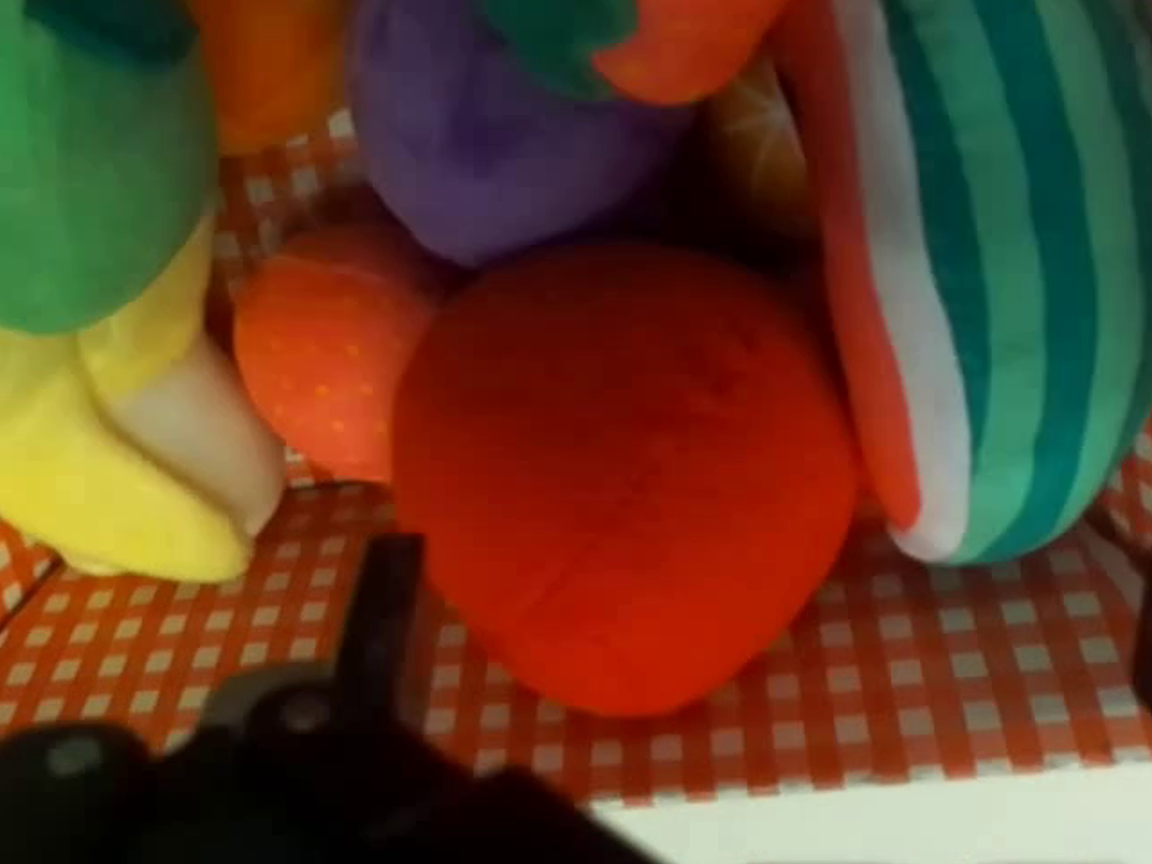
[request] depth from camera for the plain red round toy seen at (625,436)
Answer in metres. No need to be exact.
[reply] Approximately 0.19 metres.
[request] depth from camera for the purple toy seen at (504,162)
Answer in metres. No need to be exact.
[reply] Approximately 0.21 metres.
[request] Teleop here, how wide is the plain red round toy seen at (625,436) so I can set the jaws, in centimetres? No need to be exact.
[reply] Approximately 7 centimetres.
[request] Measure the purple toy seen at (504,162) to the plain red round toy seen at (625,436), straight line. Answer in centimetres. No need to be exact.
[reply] Approximately 5 centimetres.
